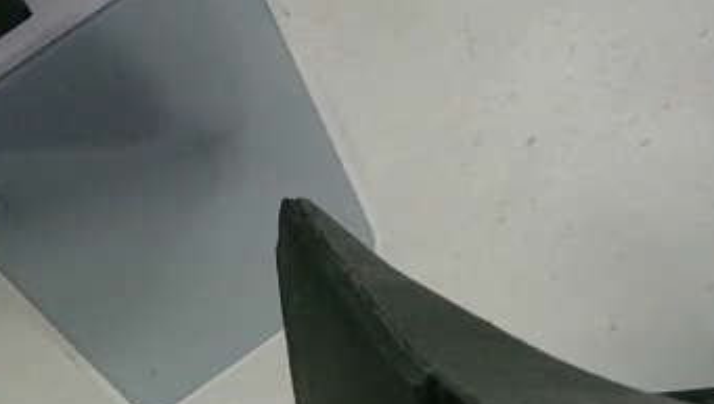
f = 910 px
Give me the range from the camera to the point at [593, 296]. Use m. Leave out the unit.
0.336
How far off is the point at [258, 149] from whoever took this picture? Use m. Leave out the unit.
0.167
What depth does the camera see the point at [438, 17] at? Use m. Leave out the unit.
0.212
